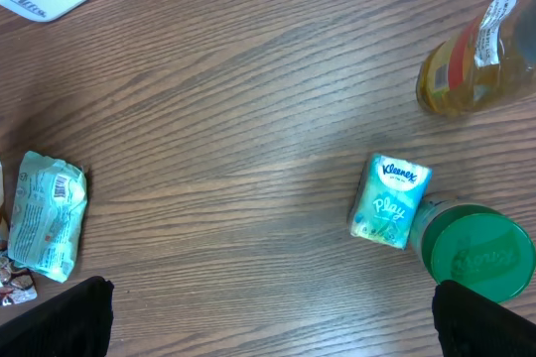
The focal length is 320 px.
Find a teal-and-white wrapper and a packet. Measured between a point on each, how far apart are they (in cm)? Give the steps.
Teal-and-white wrapper: pixel (394, 181), depth ~ 26.6 cm
Packet: pixel (50, 201), depth ~ 33.9 cm
Offset across the image ~ 34.0 cm
Depth offset = 33.9 - 26.6 = 7.3 cm
Straight-line distance = sqrt(offset across the image**2 + depth offset**2) = sqrt(34.0**2 + 7.3**2) = 34.8 cm
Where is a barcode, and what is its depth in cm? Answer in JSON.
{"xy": [443, 70], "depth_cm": 21.9}
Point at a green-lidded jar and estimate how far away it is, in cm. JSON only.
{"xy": [473, 247], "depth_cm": 21.4}
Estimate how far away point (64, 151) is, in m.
0.351
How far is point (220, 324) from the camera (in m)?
0.344
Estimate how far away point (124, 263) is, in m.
0.355
